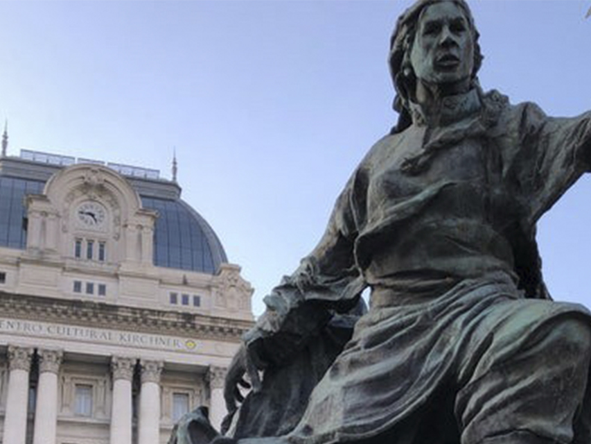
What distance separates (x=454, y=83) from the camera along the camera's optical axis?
14.2ft

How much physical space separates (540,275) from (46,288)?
152 ft

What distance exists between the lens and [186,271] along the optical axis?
52516 millimetres

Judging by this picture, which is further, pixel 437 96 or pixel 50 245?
pixel 50 245

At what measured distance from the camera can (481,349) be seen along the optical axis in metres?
3.59

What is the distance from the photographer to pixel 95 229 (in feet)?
174

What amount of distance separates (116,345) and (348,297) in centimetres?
4513

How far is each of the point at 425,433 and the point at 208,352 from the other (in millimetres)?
46311

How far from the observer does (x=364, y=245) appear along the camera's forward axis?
424cm

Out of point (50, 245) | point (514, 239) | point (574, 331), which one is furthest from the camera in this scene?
point (50, 245)

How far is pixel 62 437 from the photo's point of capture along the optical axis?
47.1m

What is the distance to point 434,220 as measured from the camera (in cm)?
409

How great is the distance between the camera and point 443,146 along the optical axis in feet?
14.0

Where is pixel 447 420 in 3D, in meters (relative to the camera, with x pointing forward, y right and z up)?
(3.83, 0.51, -0.67)

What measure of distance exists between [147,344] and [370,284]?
150ft

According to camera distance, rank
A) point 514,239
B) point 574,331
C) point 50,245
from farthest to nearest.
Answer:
point 50,245 > point 514,239 > point 574,331

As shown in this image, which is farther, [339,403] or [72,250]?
[72,250]

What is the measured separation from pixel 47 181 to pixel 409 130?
170ft

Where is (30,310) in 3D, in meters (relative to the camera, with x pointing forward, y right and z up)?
(48.13, -11.24, -3.75)

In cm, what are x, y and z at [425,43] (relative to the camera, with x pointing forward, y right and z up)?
(434, 50, 68)

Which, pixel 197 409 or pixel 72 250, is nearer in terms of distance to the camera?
pixel 197 409

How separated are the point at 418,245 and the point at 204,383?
1835 inches

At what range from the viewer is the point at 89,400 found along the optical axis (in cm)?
4892
